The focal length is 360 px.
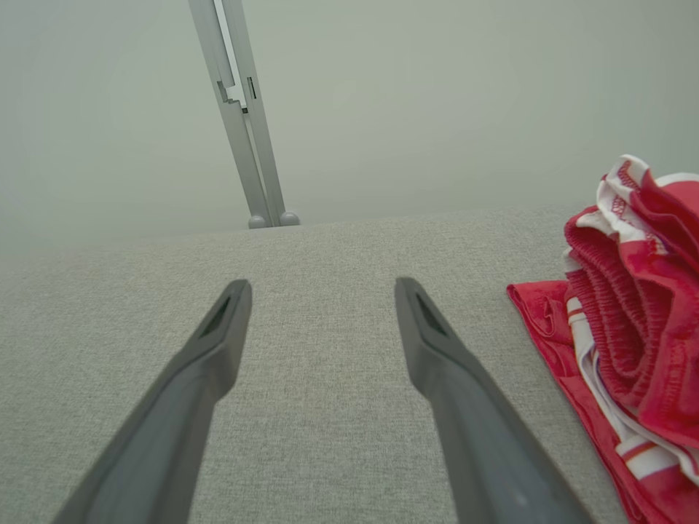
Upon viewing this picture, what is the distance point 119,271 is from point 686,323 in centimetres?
46.4

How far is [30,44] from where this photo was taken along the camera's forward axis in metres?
0.557

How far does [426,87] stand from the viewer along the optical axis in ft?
2.029

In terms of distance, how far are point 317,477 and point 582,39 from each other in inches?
28.04

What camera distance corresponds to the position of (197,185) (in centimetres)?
71.8

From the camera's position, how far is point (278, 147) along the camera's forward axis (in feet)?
2.219

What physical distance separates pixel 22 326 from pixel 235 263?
0.216 metres

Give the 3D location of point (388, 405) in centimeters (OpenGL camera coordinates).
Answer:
(2.3, -8.9, -22.7)

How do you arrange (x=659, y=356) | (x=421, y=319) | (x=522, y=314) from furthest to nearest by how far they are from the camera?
(x=522, y=314) > (x=659, y=356) > (x=421, y=319)

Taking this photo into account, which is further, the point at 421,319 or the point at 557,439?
the point at 557,439

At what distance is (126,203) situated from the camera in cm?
74.0

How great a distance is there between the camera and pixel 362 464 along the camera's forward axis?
0.200 m

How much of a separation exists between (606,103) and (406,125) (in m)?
0.329

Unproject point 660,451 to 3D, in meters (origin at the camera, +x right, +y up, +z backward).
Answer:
(0.146, -0.089, -0.179)

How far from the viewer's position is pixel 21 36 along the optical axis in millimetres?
549

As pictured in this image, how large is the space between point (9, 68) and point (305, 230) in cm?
67.8

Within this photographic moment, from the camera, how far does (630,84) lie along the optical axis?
0.621 meters

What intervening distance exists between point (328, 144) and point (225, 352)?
25.21 inches

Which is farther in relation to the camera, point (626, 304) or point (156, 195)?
point (156, 195)

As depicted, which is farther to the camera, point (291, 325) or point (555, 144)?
point (555, 144)

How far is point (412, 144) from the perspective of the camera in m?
0.673

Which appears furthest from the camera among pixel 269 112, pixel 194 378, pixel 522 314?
pixel 269 112

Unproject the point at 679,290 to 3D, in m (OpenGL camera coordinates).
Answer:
(0.139, -0.012, -0.163)
